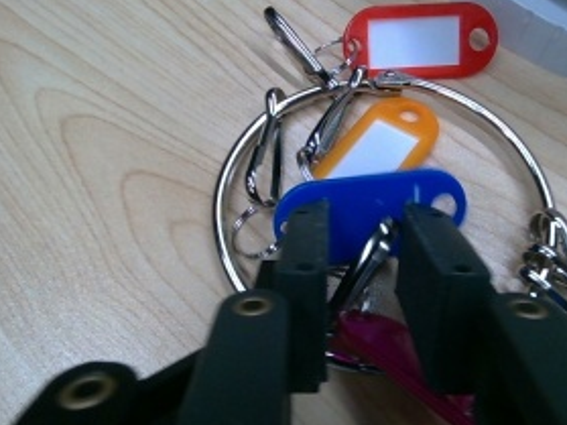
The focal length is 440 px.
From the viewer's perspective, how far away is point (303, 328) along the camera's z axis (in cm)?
7.1

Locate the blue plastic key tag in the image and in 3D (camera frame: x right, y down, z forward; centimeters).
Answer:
(368,206), at (1.9, -0.1, 9.5)

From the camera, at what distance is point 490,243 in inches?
4.35

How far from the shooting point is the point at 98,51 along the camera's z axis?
150 millimetres

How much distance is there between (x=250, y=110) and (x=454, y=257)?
8.3cm

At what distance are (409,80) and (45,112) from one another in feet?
0.361

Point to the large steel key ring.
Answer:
[234, 163]

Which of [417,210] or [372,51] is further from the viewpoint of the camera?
[372,51]

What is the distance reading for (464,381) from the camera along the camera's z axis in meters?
0.071

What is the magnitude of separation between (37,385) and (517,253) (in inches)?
4.74

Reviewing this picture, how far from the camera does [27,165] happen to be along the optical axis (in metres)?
0.133

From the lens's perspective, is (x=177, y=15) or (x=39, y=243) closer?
(x=39, y=243)

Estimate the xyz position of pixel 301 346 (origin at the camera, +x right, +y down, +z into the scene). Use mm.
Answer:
(3, 22, 72)

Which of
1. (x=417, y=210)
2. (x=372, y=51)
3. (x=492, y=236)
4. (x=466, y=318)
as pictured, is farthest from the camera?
(x=372, y=51)

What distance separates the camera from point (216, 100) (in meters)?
0.138

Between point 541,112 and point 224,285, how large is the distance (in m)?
0.106

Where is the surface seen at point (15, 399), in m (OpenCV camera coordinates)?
(-0.060, 0.042, 0.105)

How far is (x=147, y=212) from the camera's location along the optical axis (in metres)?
0.123

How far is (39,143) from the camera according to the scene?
0.446 ft
